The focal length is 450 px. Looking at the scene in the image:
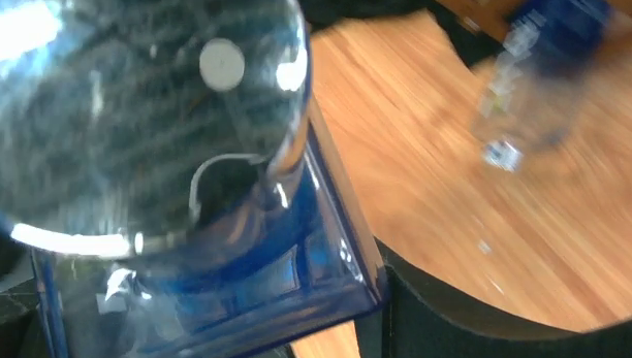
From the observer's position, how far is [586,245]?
43.1 centimetres

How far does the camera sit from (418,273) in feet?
0.34

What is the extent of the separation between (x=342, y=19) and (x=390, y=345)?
65.0 centimetres

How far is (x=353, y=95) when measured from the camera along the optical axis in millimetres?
618

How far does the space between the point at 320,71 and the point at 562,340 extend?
64.4 cm

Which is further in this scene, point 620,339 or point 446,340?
point 446,340

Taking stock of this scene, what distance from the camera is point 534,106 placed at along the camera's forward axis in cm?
39.8

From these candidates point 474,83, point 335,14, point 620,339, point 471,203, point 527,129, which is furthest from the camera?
point 335,14

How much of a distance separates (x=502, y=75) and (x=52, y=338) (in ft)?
1.47

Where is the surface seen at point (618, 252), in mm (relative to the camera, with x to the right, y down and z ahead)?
(263, 64, 420)

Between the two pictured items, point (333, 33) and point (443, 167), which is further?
point (333, 33)

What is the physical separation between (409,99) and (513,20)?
0.495 ft

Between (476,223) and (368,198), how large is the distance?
0.397 ft

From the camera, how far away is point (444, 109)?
0.55 m

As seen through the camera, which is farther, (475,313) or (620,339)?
(475,313)

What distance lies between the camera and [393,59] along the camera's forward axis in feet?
2.04

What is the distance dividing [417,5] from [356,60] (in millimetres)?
109

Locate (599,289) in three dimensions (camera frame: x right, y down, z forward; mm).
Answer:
(243, 95, 412)

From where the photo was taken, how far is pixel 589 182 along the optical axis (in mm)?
455

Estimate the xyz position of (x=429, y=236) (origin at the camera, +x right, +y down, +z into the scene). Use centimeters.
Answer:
(11.8, 6.1, 48.8)

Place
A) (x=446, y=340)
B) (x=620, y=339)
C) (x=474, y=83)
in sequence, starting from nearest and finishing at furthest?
1. (x=620, y=339)
2. (x=446, y=340)
3. (x=474, y=83)

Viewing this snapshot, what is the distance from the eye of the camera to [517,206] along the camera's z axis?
46.9 cm

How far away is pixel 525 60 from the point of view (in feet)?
1.41
